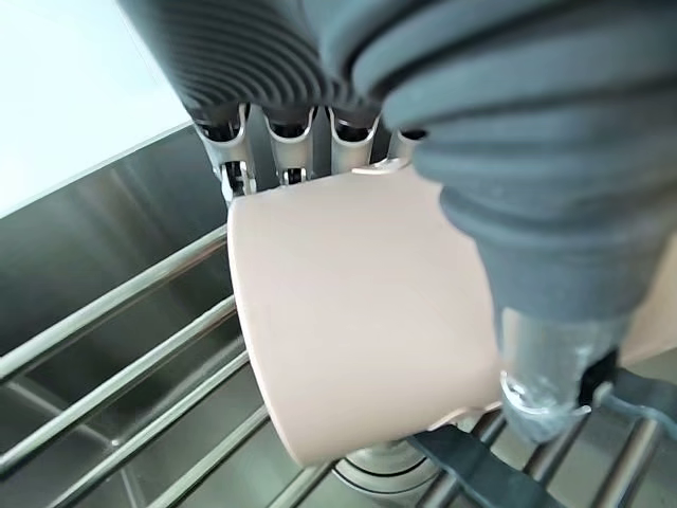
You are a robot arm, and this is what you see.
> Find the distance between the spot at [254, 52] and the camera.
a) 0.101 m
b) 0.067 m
b
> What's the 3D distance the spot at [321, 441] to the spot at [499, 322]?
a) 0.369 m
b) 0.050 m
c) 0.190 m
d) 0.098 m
b
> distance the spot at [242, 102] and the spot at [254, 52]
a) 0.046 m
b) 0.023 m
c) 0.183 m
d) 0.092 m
b
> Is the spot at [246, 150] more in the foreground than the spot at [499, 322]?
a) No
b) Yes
a
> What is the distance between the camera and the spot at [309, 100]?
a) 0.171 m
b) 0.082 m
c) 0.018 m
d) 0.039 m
b
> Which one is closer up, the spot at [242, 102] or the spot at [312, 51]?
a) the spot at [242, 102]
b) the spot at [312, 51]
b
